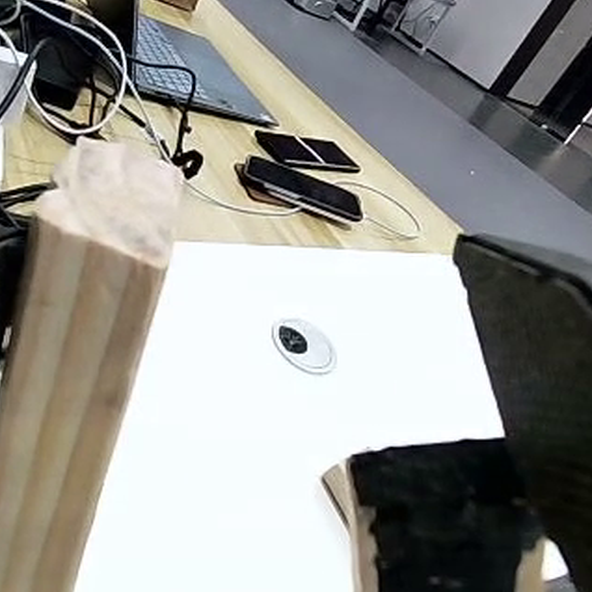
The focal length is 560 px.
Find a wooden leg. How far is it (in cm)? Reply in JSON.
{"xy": [101, 244], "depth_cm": 8.1}
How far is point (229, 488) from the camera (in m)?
0.331
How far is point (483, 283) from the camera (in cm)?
8.9
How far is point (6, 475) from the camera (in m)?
0.100
